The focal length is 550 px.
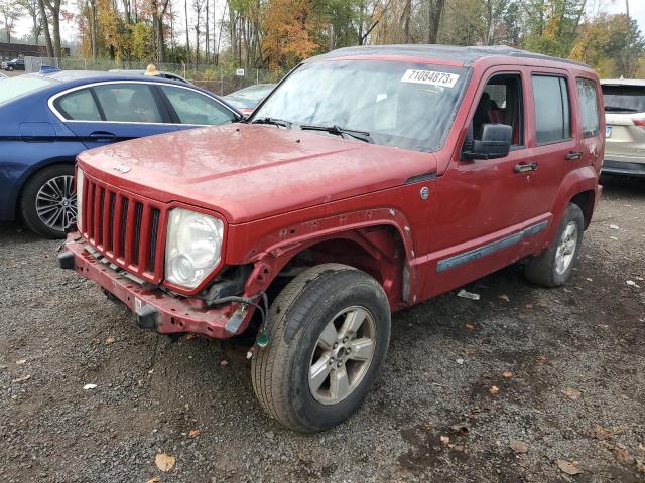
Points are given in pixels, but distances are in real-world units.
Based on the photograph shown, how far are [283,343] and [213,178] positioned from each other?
0.86 m

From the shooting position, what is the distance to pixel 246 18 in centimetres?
4128

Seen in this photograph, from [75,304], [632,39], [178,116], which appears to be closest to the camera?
[75,304]

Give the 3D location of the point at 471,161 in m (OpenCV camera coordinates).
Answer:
(0.96, -0.52, 3.57)

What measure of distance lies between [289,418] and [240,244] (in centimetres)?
98

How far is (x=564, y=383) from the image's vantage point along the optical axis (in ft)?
12.1

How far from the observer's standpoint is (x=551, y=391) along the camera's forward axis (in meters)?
3.59

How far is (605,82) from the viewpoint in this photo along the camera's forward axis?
30.8 feet

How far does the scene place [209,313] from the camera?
2553mm

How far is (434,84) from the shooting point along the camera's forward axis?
12.0 feet

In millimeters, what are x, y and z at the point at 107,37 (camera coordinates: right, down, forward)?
(-15886, -15067, 40781)

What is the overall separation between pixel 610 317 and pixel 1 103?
6063mm

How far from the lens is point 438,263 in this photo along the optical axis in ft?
11.7

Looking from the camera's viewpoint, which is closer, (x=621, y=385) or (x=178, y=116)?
(x=621, y=385)

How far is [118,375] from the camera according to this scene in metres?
3.43

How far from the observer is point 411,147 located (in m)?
3.41

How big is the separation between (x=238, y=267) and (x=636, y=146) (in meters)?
8.63

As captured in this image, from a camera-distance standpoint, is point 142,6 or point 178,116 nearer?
point 178,116

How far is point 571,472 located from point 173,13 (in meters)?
45.2

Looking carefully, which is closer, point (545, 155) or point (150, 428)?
point (150, 428)

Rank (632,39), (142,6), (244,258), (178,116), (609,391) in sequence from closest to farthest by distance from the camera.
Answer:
(244,258)
(609,391)
(178,116)
(142,6)
(632,39)

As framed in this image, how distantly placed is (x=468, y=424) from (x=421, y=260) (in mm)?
995

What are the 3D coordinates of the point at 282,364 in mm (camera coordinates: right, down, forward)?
(-190, 590, 2641)
